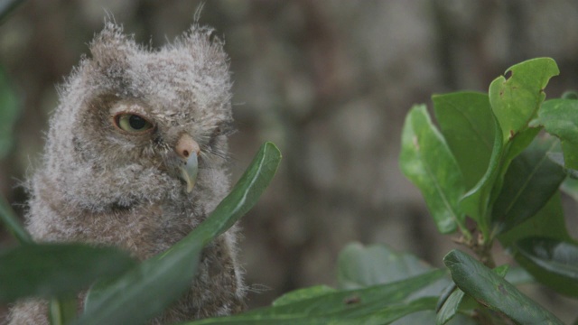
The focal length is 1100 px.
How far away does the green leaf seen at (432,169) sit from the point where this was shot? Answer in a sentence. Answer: That's 14.8 in.
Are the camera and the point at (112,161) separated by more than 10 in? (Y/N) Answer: Y
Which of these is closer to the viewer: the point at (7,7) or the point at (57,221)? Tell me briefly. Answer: Going with the point at (7,7).
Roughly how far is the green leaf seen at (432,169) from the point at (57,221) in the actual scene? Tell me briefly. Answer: Around 5.2 in.
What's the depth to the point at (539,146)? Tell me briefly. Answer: 13.7 in.
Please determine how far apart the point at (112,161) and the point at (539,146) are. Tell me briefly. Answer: Best guess: 5.9 in.
